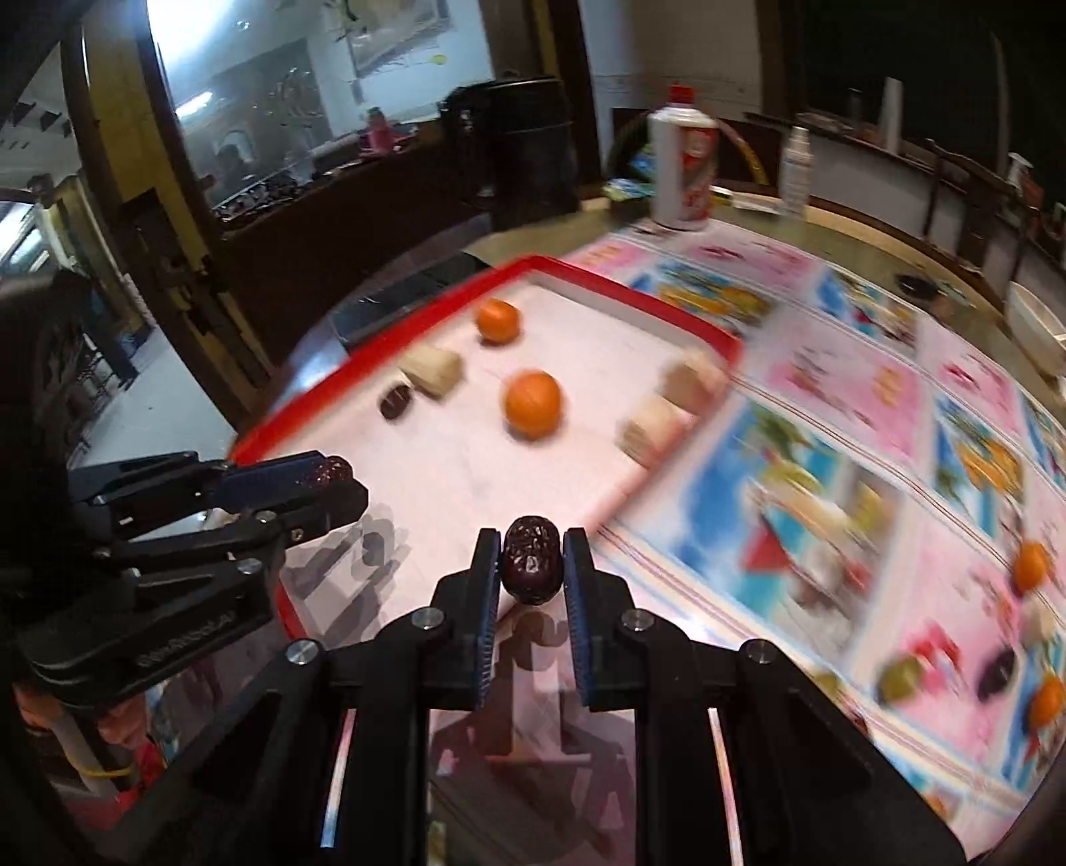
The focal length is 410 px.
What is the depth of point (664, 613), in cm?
16.5
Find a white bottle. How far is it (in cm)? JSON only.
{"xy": [683, 133], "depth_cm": 32.9}
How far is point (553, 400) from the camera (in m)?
0.217
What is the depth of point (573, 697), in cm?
14.7
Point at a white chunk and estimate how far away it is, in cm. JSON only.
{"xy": [434, 371], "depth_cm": 24.9}
